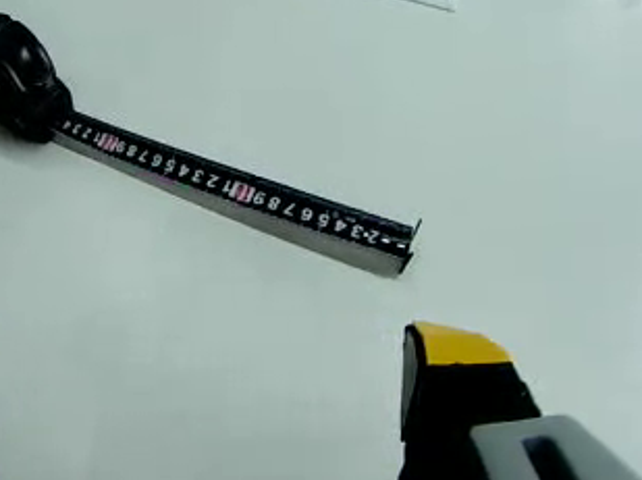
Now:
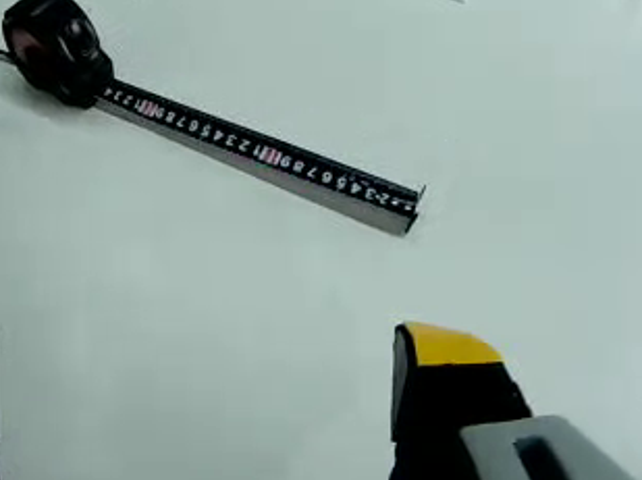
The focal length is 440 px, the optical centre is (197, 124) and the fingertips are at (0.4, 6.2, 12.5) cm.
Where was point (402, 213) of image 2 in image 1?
[394, 253]
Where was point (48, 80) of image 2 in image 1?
[2, 112]
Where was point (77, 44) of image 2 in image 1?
[28, 73]
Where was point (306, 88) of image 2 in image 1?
[283, 114]
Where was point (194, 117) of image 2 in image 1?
[157, 151]
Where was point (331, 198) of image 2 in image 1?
[313, 238]
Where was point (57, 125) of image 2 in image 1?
[15, 161]
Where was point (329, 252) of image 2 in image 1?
[311, 299]
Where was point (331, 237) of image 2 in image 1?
[316, 278]
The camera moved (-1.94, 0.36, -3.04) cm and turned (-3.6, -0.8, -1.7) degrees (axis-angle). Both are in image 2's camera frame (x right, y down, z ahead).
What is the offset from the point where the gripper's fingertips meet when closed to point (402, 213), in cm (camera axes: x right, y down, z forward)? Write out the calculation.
In image 1: (394, 253)
Lens distortion: too large to triangulate
Estimated depth ≈ 24.5 cm
Right of the camera ≈ 12.6 cm
Down from the camera ≈ 5.5 cm
Offset = (right, down, depth) - fingertips = (12.6, 5.5, 24.5) - (0.4, 6.2, 12.5) = (12.2, -0.7, 12.0) cm
Between the fingers? no
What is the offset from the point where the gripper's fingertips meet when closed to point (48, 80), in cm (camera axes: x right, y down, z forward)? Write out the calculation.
In image 1: (2, 112)
Lens distortion: too large to triangulate
Estimated depth ≈ 33.9 cm
Right of the camera ≈ -11.9 cm
Down from the camera ≈ -3.6 cm
Offset = (right, down, depth) - fingertips = (-11.9, -3.6, 33.9) - (0.4, 6.2, 12.5) = (-12.3, -9.8, 21.4) cm
Between the fingers? no
